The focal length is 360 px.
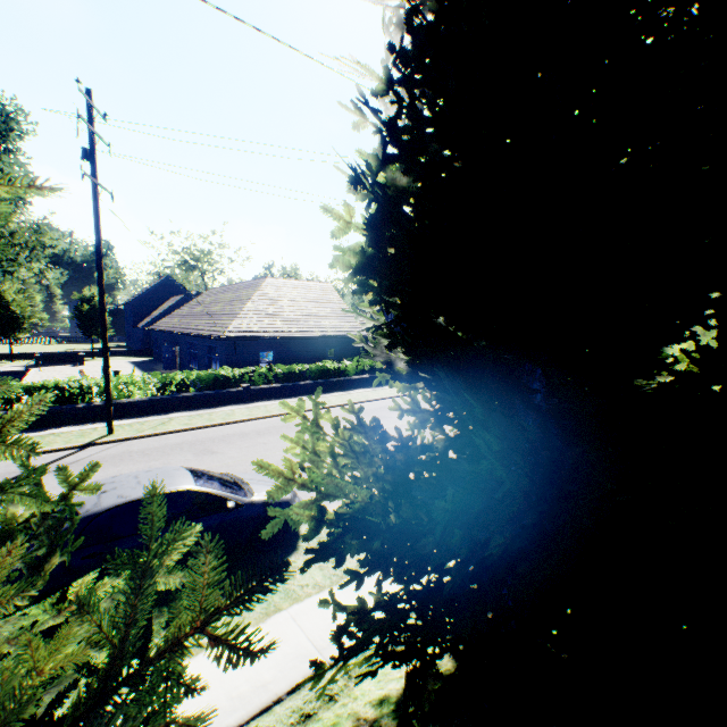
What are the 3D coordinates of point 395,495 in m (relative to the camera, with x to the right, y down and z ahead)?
(0.31, 1.27, 3.50)

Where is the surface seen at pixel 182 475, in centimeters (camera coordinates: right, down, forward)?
(-327, 202, 655)

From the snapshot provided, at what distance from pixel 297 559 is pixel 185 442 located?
844cm

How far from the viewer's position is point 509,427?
2.36 meters

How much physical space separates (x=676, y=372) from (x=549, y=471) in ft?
4.79

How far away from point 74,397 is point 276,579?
1969 centimetres

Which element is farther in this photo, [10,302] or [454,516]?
[10,302]

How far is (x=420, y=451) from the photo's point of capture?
4258 mm

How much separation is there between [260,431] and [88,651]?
14.4 metres

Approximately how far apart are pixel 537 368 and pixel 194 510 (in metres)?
5.71

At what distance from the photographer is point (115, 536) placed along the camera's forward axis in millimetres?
5391

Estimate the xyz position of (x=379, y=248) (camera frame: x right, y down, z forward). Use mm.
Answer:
(130, -912, 2875)

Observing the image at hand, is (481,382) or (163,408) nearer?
(481,382)

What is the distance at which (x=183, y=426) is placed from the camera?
14797 mm

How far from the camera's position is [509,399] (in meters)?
3.70

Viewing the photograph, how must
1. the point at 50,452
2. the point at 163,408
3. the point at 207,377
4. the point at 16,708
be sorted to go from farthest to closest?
the point at 207,377
the point at 163,408
the point at 50,452
the point at 16,708

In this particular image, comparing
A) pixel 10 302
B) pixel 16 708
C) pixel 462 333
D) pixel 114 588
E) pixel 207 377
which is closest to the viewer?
pixel 16 708

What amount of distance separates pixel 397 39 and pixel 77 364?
42249 mm

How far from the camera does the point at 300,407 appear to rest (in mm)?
4234

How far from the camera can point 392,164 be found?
361cm

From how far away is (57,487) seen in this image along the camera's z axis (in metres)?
9.49

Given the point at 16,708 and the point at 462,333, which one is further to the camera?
the point at 462,333

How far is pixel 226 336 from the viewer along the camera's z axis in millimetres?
20938
